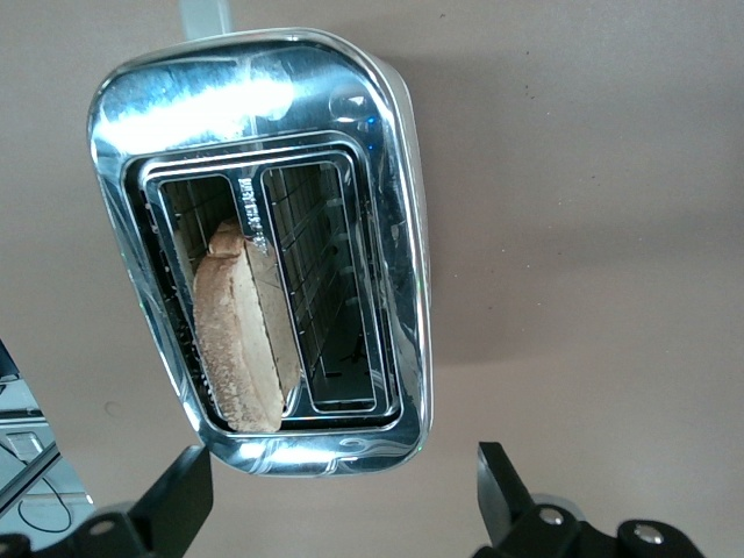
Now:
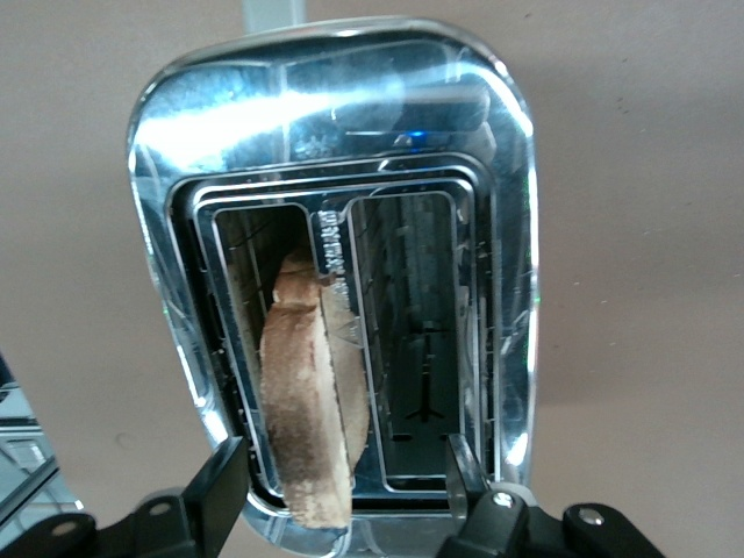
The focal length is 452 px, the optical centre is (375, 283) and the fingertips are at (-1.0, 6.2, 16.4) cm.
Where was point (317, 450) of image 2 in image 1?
[237, 359]
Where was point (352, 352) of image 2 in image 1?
[278, 296]
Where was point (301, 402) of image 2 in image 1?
[223, 322]
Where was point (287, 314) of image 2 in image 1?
[216, 259]
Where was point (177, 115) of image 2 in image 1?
[124, 108]
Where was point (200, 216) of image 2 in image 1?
[148, 187]
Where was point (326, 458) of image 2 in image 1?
[245, 366]
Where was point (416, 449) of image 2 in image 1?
[344, 382]
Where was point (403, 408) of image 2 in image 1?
[340, 353]
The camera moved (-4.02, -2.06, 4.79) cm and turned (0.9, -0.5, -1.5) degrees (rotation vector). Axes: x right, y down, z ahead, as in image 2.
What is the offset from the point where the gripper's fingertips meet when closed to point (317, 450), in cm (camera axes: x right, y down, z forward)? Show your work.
Match in image 1: (237, 359)
Lens distortion: small
Without the rotation = (237, 359) rotated by (-0.9, 0.5, 1.5) degrees = (239, 363)
Shift in y = 363 - 450 = -87 px
Pixels from centre = 363 - 283 = 80 px
Depth = (focal length * move down - pixels from centre * move ahead) / shift = (452 * (-2.06) - 80 * 4.79) / (-87) = (-931.12 - 383.2) / (-87) = -1314.32 / (-87) = 15.1 cm
Right of the camera = (x - centre x) * depth / focal length = (317 - 375) * 15.1 / 452 = -1.9 cm
Down from the camera = (y - centre y) * depth / focal length = (450 - 283) * 15.1 / 452 = 5.6 cm
Offset = (right, down, depth) - fingertips = (-1.9, 5.6, 15.1) - (-1.0, 6.2, 16.4) = (-0.9, -0.6, -1.3) cm
Between the fingers? yes
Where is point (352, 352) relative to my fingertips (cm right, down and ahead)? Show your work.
Match in image 1: (278, 296)
Lens distortion: small
Without the rotation = (278, 296) rotated by (-0.9, 0.5, 1.5) degrees = (282, 301)
Shift in x = 282 - 352 = -70 px
Pixels from centre = 282 - 375 = -93 px
Depth = (focal length * move right - pixels from centre * move ahead) / shift = (452 * (-4.02) - (-93) * 4.79) / (-70) = (-1817.04 - (-445.47)) / (-70) = -1371.57 / (-70) = 19.6 cm
Right of the camera = (x - centre x) * depth / focal length = (352 - 375) * 19.6 / 452 = -1.0 cm
Down from the camera = (y - centre y) * depth / focal length = (352 - 283) * 19.6 / 452 = 3.0 cm
Offset = (right, down, depth) - fingertips = (-1.0, 3.0, 19.6) - (-1.0, 6.2, 16.4) = (0.0, -3.2, 3.2) cm
Between the fingers? no
